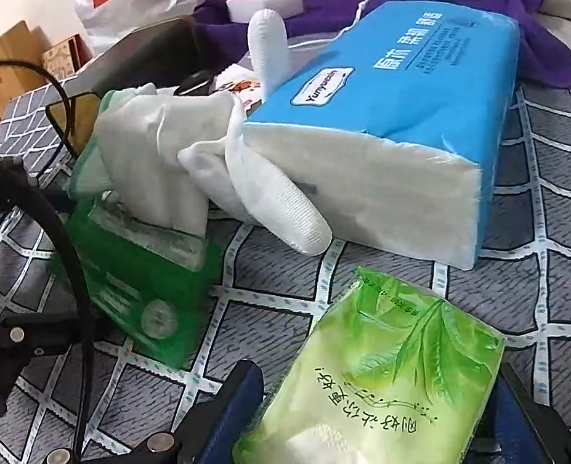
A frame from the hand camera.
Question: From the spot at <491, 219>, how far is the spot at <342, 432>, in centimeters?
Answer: 11 cm

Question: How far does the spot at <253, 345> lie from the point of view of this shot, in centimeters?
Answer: 14 cm

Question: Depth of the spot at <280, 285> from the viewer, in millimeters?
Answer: 151 mm

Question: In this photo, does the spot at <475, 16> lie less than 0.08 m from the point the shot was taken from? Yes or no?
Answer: no

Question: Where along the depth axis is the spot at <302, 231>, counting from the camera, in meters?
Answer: 0.14 m

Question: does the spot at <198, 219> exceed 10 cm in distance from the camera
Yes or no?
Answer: yes

